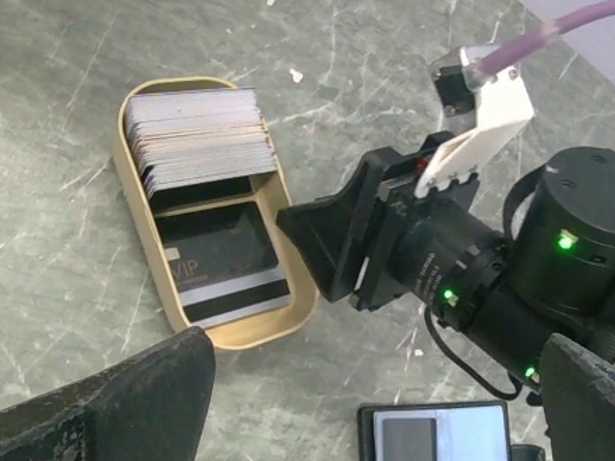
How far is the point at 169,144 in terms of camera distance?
0.40 m

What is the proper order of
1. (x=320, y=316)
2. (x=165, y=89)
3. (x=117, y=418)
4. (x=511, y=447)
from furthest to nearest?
1. (x=511, y=447)
2. (x=320, y=316)
3. (x=165, y=89)
4. (x=117, y=418)

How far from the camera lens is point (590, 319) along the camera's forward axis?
0.847ft

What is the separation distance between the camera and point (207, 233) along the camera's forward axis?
1.481 feet

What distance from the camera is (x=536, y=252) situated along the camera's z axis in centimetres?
25.4

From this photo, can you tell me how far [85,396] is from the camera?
103 millimetres

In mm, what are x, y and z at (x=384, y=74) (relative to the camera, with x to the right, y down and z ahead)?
(74, -147, 576)

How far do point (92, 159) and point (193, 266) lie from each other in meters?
0.10

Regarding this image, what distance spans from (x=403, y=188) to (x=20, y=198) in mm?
253

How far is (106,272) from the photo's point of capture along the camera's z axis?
423 millimetres

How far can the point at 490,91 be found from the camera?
288 mm

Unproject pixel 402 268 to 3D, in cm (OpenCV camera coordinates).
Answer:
(5.3, 2.1, 32.8)

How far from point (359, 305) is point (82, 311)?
182mm

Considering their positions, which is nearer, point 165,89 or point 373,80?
point 165,89

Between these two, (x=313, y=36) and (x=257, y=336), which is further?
(x=313, y=36)

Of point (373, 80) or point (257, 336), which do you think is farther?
point (373, 80)

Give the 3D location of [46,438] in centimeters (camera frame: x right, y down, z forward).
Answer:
(-3.5, 2.8, 8.6)

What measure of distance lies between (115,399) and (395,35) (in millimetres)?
552

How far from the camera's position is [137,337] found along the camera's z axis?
41.9cm

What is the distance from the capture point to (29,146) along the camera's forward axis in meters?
0.43

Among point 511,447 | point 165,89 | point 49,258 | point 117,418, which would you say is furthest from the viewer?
point 511,447

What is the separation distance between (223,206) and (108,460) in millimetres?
368

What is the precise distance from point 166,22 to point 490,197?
332mm
